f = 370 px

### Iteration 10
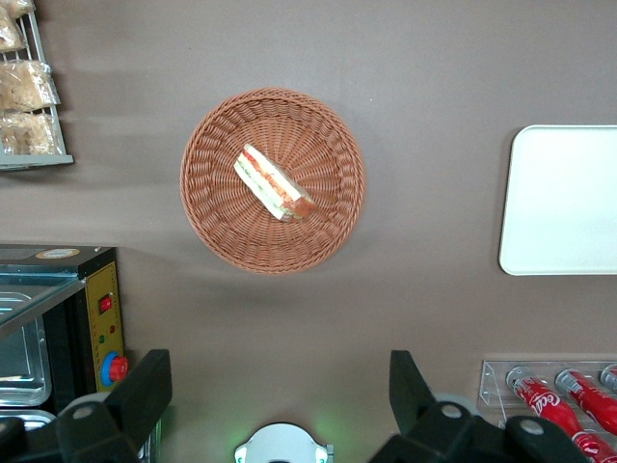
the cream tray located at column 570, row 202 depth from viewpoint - 65.7 cm
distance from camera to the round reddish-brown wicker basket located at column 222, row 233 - 63.7 cm

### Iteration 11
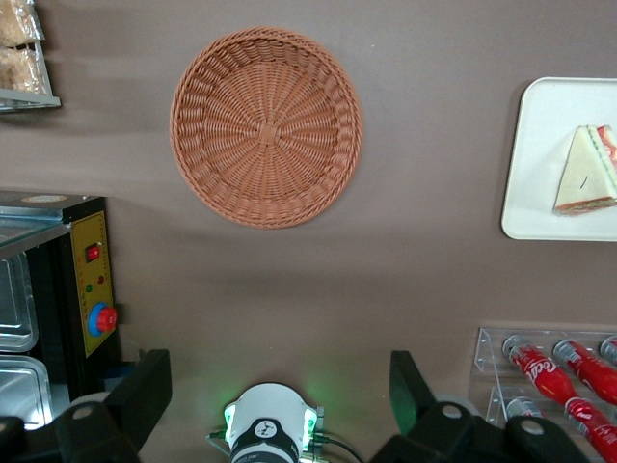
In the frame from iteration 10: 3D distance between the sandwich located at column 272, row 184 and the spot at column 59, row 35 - 42.0 cm
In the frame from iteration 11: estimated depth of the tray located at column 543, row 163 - 62.5 cm
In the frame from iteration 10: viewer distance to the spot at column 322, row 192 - 63.6 cm
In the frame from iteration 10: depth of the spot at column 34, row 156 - 53.5 cm
